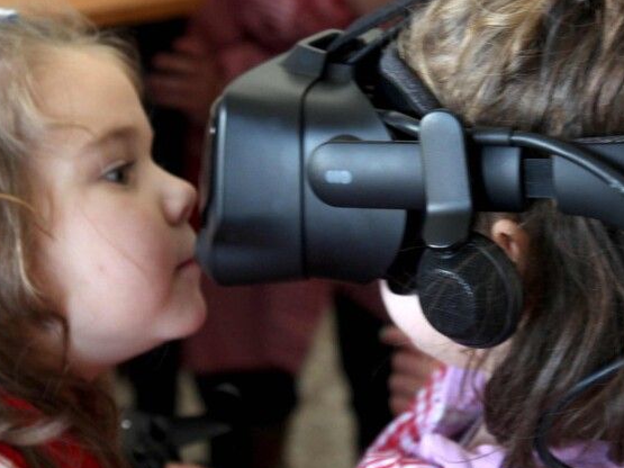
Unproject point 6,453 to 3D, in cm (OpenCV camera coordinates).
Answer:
(-20, 14, 80)

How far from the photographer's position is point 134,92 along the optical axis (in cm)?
92

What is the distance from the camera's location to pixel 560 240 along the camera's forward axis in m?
0.68

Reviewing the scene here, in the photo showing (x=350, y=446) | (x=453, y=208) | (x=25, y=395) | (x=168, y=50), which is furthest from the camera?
(x=350, y=446)

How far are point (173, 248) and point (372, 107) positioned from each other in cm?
26

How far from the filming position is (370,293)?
1524 millimetres

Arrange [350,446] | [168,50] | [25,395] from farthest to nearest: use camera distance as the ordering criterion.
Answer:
1. [350,446]
2. [168,50]
3. [25,395]

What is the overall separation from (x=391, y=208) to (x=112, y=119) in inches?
12.0

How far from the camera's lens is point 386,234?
660 millimetres

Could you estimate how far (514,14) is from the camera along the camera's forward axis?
2.25 feet

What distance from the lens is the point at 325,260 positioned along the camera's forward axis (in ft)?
2.25

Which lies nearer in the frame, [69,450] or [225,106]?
[225,106]

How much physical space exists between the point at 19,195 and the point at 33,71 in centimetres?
9

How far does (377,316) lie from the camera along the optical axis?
1.58 metres

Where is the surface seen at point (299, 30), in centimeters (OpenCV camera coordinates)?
(-2, -26, 159)

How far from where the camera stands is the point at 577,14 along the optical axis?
0.67m

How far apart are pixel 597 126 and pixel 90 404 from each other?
43 cm

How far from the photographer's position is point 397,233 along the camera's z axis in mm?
656

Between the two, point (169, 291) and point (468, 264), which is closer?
point (468, 264)

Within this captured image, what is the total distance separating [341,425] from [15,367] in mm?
1297

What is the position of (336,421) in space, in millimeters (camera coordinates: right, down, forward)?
(42, 318, 2090)

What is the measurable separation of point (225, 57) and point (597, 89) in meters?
1.05

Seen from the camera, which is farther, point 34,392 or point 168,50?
point 168,50
